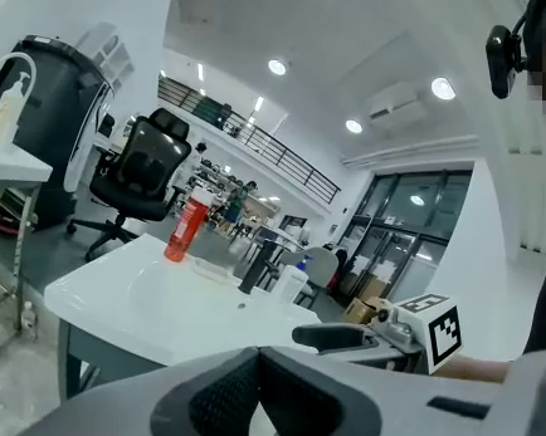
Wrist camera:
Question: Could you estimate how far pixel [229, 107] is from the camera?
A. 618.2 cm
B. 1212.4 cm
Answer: A.

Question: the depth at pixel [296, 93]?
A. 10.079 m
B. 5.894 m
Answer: B.

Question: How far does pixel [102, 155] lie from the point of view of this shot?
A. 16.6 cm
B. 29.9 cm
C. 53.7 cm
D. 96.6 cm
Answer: D.

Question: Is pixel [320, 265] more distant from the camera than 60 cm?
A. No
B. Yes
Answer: B.

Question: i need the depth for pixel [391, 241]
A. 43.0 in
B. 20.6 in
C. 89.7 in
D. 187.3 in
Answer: D.

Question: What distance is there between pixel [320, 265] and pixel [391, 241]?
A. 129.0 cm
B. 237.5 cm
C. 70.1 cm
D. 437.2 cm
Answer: D.

